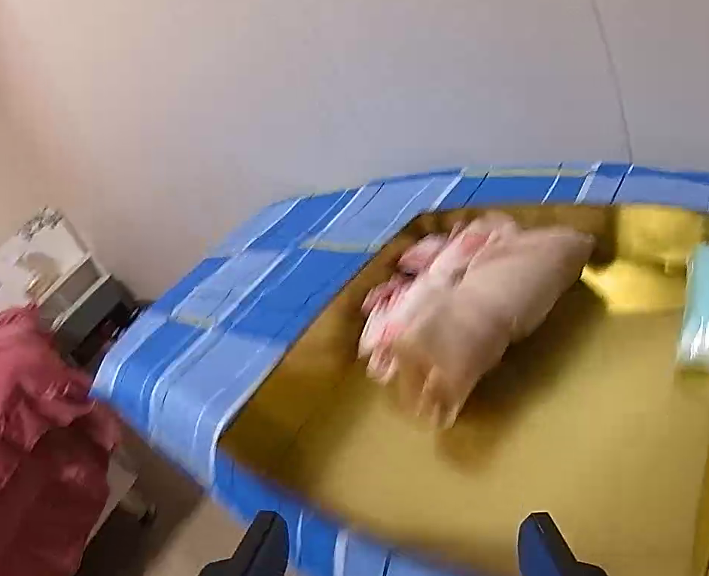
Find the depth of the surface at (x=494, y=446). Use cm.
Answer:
Around 25.6cm
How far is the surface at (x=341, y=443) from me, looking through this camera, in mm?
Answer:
Around 319mm
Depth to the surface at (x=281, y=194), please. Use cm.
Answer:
Around 92.6cm
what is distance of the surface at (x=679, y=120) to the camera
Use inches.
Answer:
Around 15.0in
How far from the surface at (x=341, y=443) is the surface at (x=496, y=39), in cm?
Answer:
Around 46.9cm
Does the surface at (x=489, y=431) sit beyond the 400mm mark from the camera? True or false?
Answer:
False
